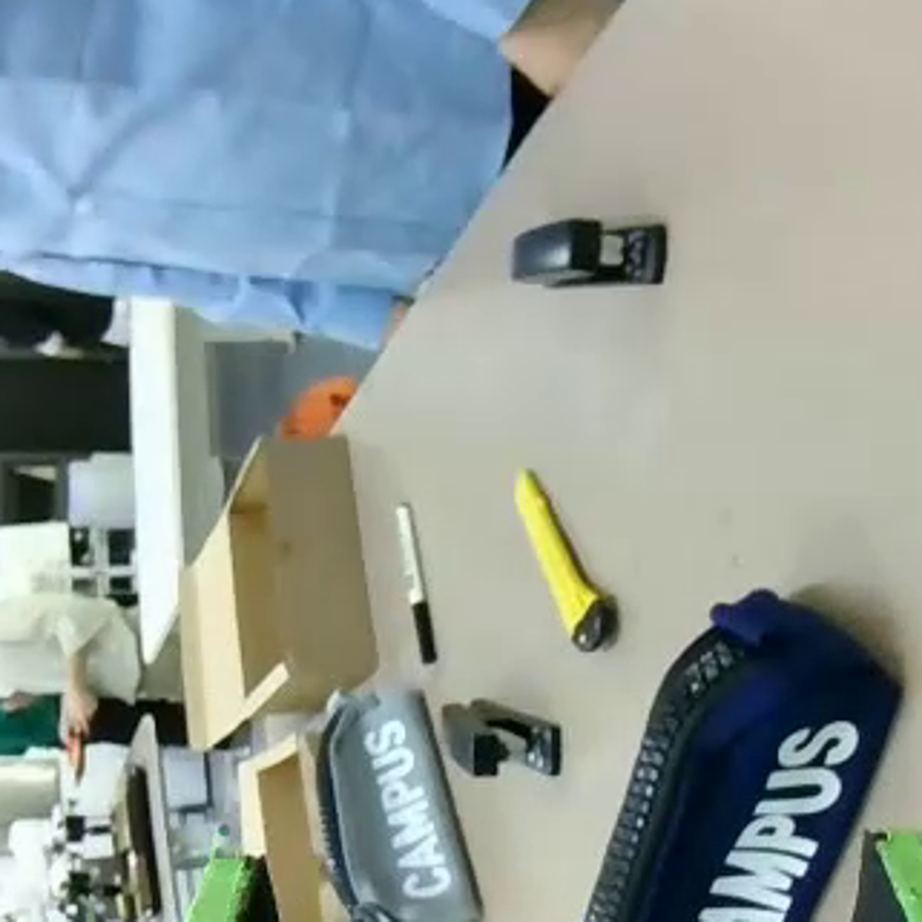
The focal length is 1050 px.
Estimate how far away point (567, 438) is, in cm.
63.5
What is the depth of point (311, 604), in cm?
94.8
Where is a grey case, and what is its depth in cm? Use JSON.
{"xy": [397, 854], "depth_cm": 79.4}
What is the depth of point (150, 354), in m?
2.401
